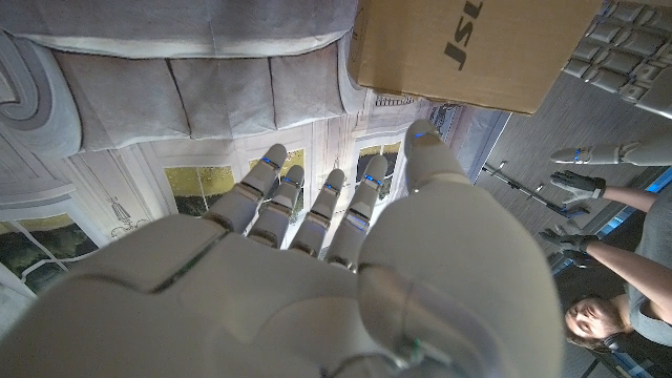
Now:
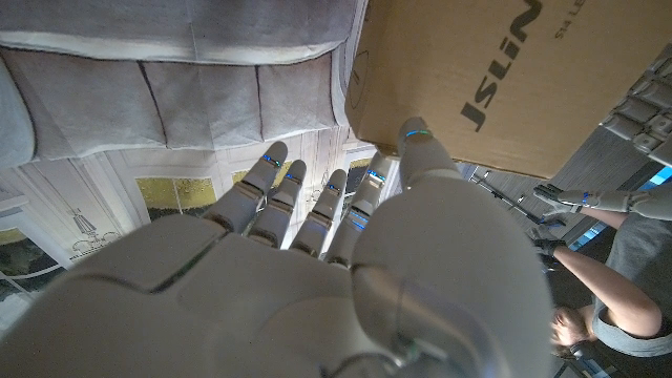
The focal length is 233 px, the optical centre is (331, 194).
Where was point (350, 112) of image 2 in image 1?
[351, 67]
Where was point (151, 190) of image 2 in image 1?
[178, 179]
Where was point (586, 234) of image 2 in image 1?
[612, 221]
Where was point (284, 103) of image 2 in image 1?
[294, 92]
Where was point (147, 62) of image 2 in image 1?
[173, 59]
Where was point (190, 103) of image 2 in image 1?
[211, 95]
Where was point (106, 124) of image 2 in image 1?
[139, 118]
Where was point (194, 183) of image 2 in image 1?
[216, 170]
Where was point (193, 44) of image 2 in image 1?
[213, 41]
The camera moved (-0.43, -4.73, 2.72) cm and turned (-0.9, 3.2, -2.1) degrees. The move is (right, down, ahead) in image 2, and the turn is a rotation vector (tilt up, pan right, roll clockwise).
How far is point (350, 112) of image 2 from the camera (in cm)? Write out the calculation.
Same point in image 1: (351, 67)
Lens distortion: small, but non-square pixels can throw off triangulation
Depth by eye ≈ 17.2 cm
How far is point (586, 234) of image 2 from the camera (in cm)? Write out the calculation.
Same point in image 1: (612, 221)
Lens distortion: small
With the camera's turn undone = (612, 221) rotated by (0.9, -3.2, 2.1) degrees = (581, 225)
Disparity in y = 225 - 234 = -9 px, too small to triangulate
Depth by eye ≈ 146.6 cm
